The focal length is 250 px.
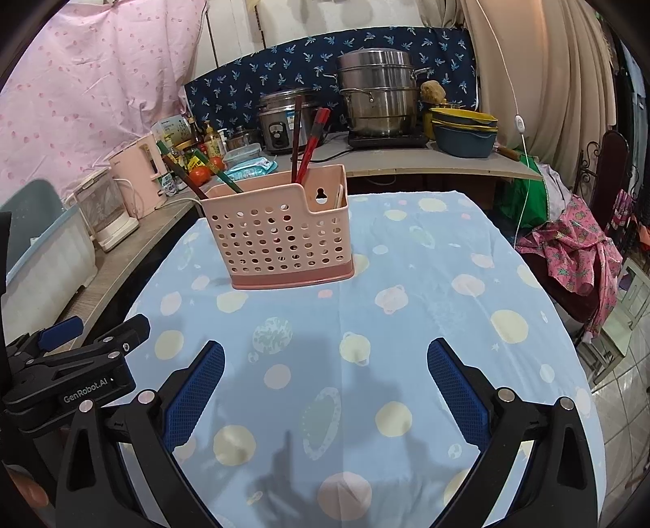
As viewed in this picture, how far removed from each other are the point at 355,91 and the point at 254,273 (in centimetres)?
70.7

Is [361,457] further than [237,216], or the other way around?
[237,216]

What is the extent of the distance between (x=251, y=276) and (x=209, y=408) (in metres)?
0.191

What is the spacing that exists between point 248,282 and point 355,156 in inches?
22.63

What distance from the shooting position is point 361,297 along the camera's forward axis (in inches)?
12.52

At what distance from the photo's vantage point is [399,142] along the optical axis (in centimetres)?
74.5

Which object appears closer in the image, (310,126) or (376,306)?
(376,306)

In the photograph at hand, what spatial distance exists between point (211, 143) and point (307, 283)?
39.30 inches

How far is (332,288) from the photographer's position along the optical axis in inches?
13.27

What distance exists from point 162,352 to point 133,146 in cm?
66.3

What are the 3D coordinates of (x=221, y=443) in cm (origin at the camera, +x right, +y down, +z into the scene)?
(-10.6, 17.1, 19.3)

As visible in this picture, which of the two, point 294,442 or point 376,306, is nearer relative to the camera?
point 294,442

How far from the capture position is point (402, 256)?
0.367 meters

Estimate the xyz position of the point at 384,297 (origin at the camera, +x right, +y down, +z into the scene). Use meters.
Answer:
(0.072, 0.031, 0.311)

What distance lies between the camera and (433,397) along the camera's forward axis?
0.205 meters

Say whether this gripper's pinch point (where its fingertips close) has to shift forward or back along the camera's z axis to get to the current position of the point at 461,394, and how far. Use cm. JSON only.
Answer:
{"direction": "back", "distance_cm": 5.9}

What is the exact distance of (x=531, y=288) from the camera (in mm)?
276

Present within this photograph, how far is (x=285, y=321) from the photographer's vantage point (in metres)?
0.304

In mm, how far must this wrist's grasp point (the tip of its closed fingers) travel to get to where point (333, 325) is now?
163

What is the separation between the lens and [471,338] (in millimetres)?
242

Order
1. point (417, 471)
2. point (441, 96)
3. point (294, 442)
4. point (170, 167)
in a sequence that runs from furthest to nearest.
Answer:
point (441, 96), point (170, 167), point (294, 442), point (417, 471)

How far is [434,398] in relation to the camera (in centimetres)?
20.4

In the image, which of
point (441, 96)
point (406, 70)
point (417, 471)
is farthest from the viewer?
point (441, 96)

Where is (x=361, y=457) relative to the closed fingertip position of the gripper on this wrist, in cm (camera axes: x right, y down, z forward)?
(2.9, 12.4, 4.5)

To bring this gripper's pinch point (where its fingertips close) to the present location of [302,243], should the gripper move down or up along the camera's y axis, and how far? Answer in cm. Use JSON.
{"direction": "up", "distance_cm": 7.3}

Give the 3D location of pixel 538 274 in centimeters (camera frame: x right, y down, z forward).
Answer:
(74.8, 0.4, 65.9)

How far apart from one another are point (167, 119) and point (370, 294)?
130.0 cm
